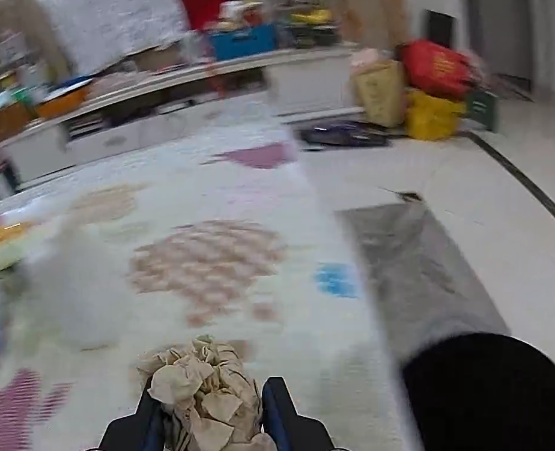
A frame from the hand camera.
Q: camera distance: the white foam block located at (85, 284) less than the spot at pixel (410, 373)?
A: Yes.
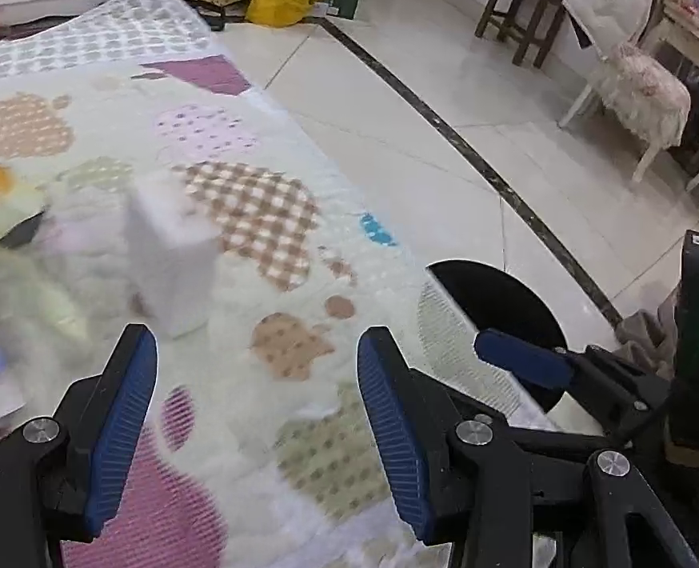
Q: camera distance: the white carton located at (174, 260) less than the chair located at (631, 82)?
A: Yes.
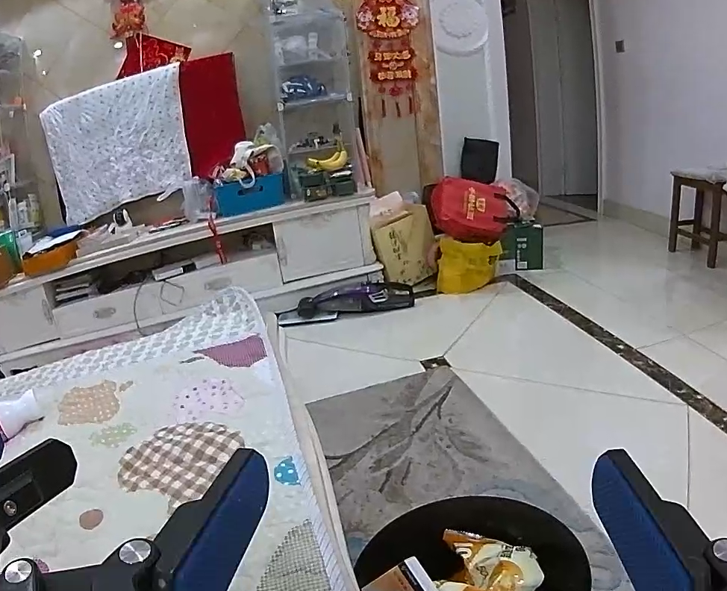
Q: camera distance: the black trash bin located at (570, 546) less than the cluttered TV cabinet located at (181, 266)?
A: Yes.
